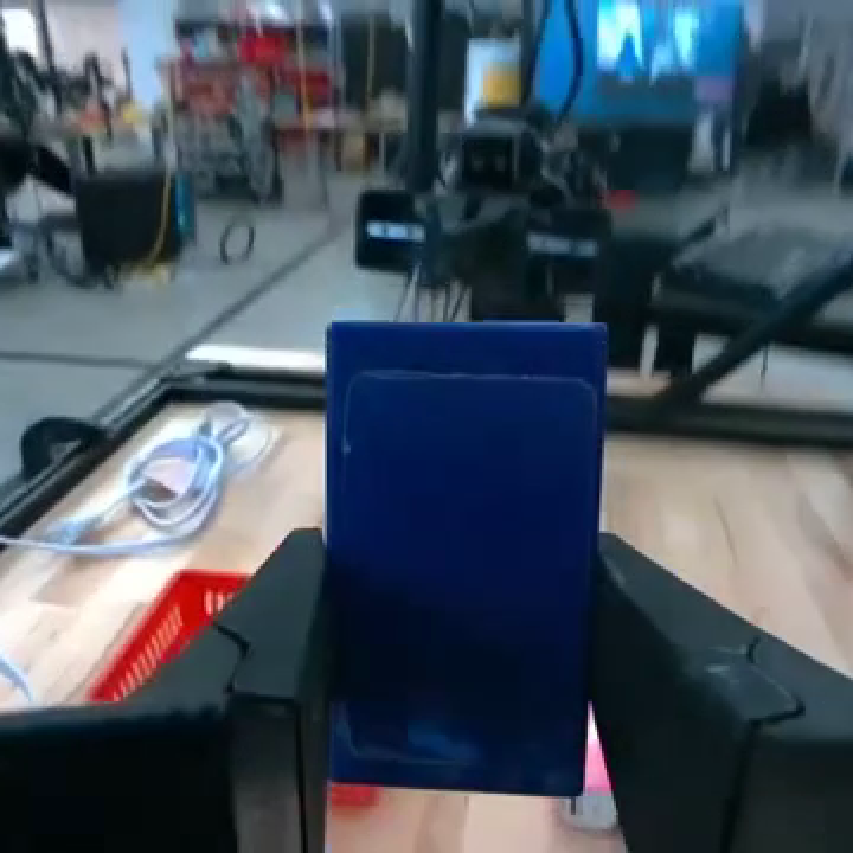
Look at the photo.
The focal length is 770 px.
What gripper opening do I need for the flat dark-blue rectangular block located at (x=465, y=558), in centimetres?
~3.3 centimetres
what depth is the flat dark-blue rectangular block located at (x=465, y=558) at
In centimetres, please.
~9.5 centimetres
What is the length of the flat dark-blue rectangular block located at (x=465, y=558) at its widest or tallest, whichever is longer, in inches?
~2.4 inches
